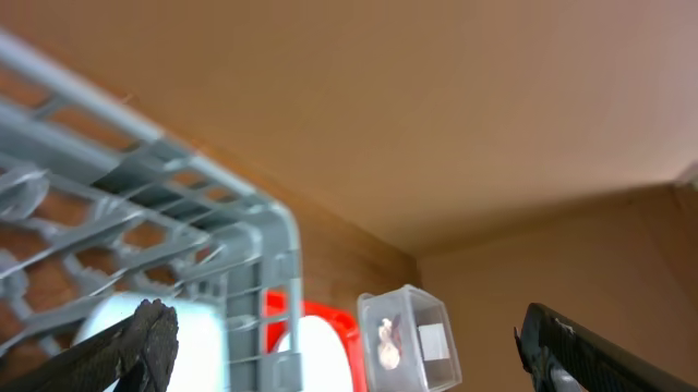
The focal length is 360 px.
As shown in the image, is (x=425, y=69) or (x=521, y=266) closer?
(x=425, y=69)

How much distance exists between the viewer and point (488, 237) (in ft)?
3.50

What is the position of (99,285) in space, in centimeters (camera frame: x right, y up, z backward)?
(-17.1, -6.1, -23.9)

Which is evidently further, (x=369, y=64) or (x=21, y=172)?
(x=369, y=64)

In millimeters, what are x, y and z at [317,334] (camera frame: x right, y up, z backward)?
(-45, -194, -496)

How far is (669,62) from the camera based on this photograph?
44.4 cm

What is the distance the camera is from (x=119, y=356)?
0.07 meters

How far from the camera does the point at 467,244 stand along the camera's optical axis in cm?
109.4

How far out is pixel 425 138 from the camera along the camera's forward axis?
0.51 m

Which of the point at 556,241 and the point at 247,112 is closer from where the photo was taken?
the point at 247,112

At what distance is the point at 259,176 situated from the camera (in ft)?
1.67

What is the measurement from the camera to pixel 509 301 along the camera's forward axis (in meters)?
1.03

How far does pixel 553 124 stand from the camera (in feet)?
1.77

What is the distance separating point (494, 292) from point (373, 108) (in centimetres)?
84.9

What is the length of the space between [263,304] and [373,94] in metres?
0.26

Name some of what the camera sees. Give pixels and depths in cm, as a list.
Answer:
- tub (409,338): 59.3 cm

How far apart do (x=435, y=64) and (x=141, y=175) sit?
30.3 centimetres

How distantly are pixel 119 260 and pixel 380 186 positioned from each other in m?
0.43
